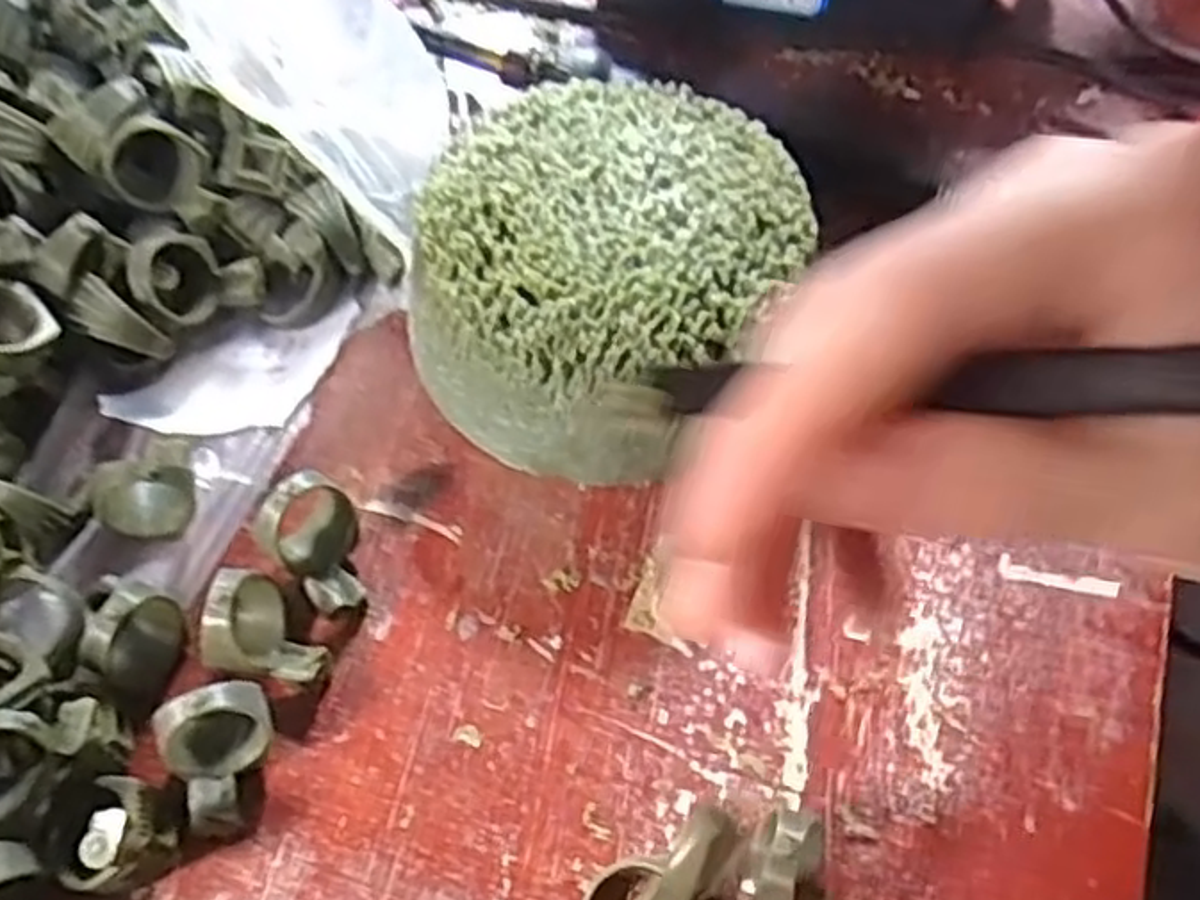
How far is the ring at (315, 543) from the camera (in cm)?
27.1
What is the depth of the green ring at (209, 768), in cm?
24.4
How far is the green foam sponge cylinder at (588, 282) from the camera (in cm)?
29.4
